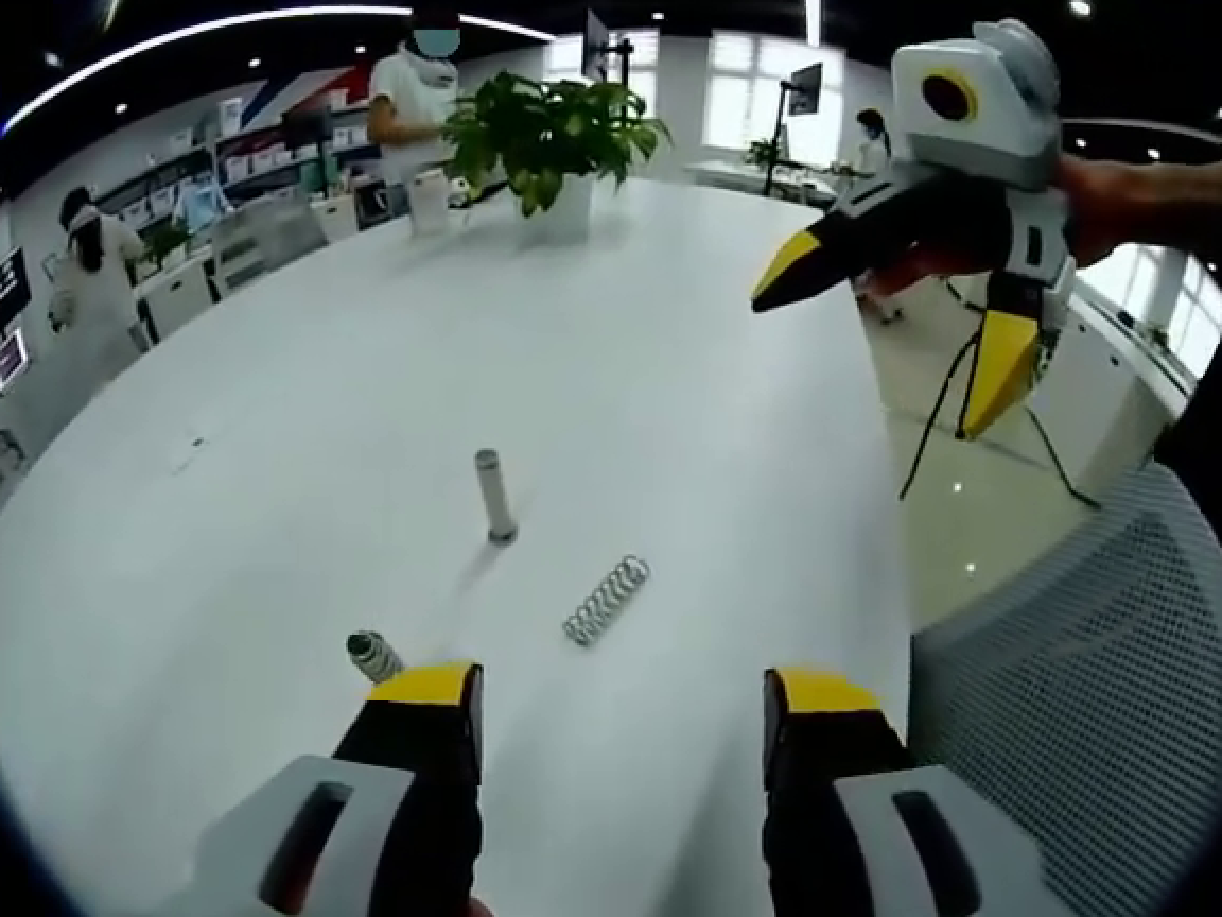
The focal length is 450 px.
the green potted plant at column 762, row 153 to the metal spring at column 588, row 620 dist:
410.9 cm.
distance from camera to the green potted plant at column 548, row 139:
56.4 cm.
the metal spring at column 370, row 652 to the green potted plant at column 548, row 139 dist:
72.6 cm.
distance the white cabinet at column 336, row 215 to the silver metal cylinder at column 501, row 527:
327.4 cm.
